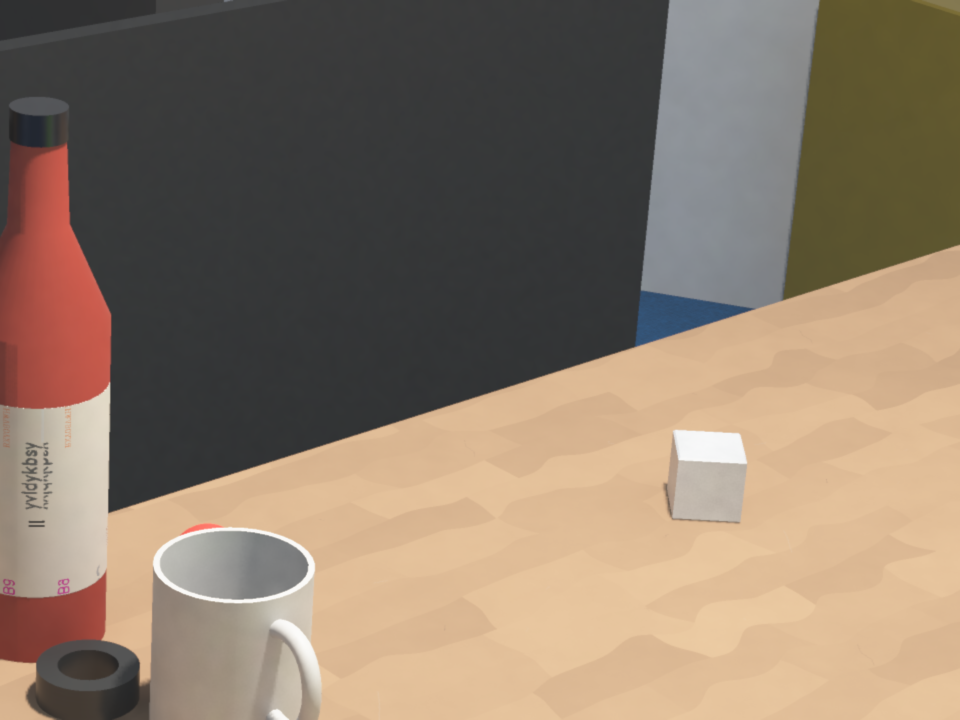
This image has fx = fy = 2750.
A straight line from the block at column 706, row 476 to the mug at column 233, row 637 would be 0.41 m long.
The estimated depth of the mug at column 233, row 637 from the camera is 1.37 m.
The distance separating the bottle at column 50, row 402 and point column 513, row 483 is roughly 0.39 m.
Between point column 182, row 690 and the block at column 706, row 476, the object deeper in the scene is the block at column 706, row 476.
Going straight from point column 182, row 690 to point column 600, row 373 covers 0.58 m.
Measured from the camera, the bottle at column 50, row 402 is 1.42 m away.
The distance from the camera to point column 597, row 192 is 2.40 m.
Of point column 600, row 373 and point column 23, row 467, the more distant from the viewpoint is point column 600, row 373.
